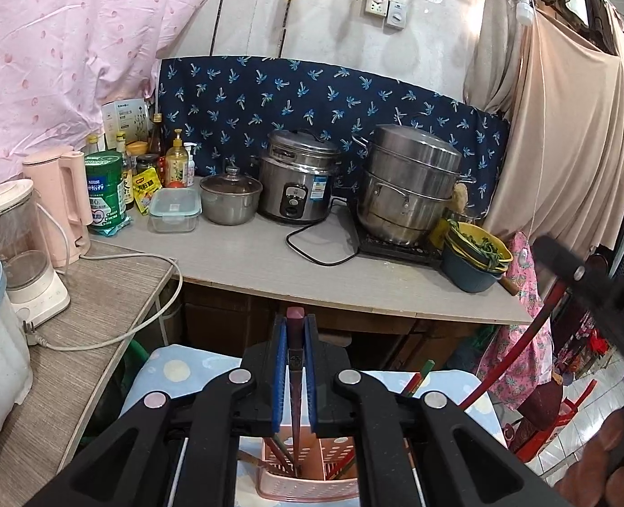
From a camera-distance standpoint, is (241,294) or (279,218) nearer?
(241,294)

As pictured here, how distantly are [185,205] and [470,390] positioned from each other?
33.23 inches

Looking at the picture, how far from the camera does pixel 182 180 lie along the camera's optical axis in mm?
862

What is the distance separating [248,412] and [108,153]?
79.6 centimetres

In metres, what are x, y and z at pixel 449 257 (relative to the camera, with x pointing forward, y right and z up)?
(0.776, 0.420, -0.013)

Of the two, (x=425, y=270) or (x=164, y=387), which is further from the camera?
(x=425, y=270)

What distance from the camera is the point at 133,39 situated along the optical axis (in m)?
0.55

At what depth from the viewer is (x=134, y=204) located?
30.80 inches

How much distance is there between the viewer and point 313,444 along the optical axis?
0.879ft

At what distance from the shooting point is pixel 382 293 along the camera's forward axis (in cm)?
67.0

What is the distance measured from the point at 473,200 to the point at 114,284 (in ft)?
4.00

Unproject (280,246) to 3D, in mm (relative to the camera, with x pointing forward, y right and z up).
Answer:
(753, -86, 19)

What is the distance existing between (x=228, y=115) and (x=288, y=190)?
45.9 cm

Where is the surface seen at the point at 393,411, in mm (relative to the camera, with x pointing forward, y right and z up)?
(64, 22, -42)

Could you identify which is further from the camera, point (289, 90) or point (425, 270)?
point (289, 90)

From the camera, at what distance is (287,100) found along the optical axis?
907 mm

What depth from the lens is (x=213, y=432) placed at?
54mm

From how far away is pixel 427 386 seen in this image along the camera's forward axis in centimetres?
47.5

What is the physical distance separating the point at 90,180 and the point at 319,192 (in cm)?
65.0

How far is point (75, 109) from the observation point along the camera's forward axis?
46.8cm

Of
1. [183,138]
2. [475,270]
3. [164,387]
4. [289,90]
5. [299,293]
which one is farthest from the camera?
[183,138]

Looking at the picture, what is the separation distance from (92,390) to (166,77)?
1099 millimetres

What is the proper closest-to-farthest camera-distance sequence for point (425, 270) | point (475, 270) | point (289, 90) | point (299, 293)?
1. point (299, 293)
2. point (475, 270)
3. point (425, 270)
4. point (289, 90)
